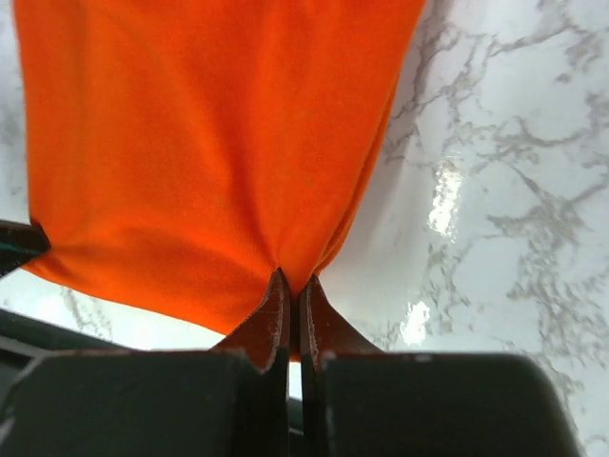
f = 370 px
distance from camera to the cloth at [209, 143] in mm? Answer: 147
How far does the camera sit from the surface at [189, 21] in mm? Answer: 140
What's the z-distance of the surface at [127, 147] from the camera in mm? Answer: 157
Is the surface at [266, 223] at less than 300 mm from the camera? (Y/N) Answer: Y.
